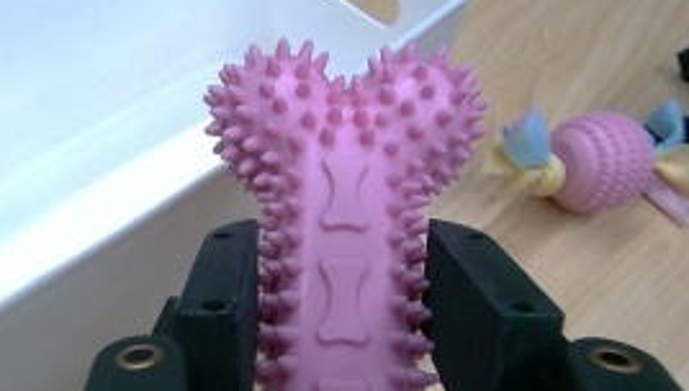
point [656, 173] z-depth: 0.364 metres.
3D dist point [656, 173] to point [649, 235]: 0.042 metres.
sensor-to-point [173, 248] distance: 0.163 metres.
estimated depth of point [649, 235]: 0.348 metres.
